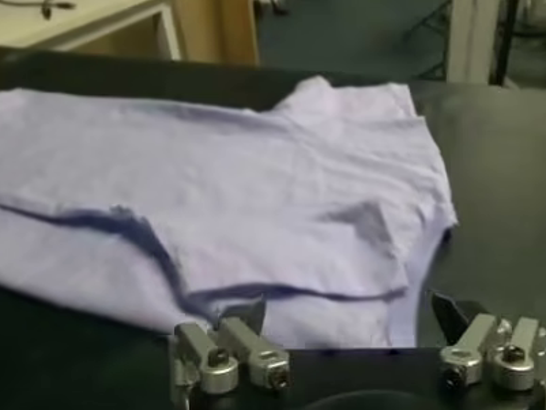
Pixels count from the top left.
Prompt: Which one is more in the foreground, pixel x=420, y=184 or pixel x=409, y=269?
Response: Pixel x=409, y=269 is closer.

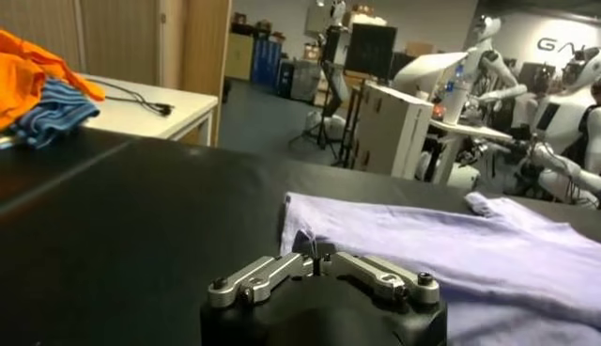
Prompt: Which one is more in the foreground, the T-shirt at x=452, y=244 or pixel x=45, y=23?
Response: The T-shirt at x=452, y=244 is closer.

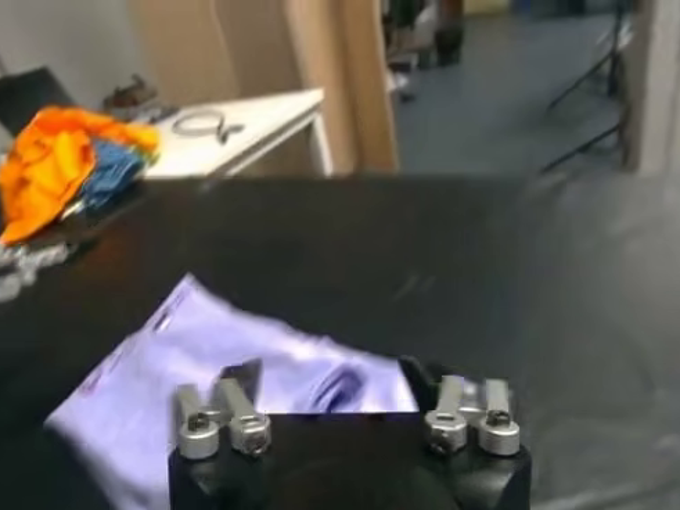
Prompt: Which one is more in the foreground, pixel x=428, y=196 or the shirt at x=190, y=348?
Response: The shirt at x=190, y=348 is closer.

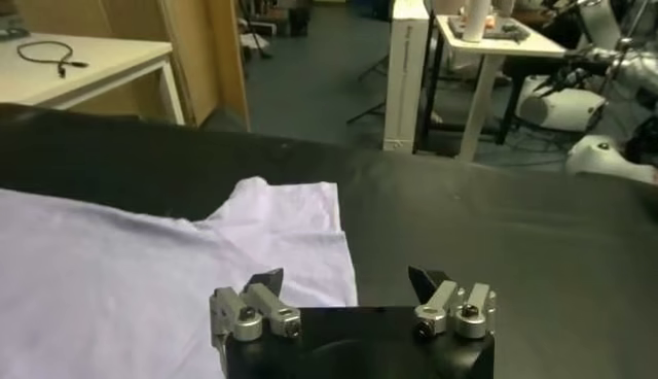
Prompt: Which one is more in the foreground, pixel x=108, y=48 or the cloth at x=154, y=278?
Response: The cloth at x=154, y=278 is closer.

